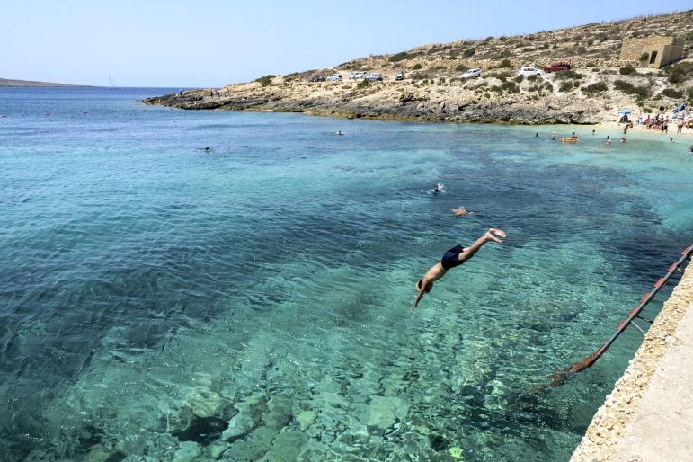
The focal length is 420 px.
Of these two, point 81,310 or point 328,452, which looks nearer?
point 328,452

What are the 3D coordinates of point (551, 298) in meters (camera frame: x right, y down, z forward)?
(6.39, 2.14, 13.29)

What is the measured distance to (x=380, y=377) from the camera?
9699 mm

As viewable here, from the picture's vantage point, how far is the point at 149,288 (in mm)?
13584

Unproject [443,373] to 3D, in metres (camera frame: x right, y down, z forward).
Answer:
(2.28, 3.37, 9.84)

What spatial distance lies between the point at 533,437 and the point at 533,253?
1032 cm

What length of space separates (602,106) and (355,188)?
52.5m

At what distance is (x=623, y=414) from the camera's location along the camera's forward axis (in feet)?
17.7

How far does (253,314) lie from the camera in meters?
12.3

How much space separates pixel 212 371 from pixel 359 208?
586 inches

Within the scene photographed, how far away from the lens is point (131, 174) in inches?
1223

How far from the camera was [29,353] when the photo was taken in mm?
10225

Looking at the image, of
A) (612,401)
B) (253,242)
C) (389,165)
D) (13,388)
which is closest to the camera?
(612,401)

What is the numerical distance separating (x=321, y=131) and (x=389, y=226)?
4123cm

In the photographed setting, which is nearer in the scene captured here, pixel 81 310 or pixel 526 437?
pixel 526 437

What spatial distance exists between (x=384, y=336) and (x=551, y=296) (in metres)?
5.93

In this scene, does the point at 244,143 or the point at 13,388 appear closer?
the point at 13,388

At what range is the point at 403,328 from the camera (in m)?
11.7

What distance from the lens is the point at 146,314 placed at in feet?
39.7

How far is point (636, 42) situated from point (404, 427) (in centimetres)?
9166

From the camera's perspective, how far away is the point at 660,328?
23.9 ft

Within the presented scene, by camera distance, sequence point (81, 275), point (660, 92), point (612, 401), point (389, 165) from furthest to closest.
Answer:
point (660, 92), point (389, 165), point (81, 275), point (612, 401)

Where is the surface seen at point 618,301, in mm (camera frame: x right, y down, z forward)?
(8374, 2195, 13151)
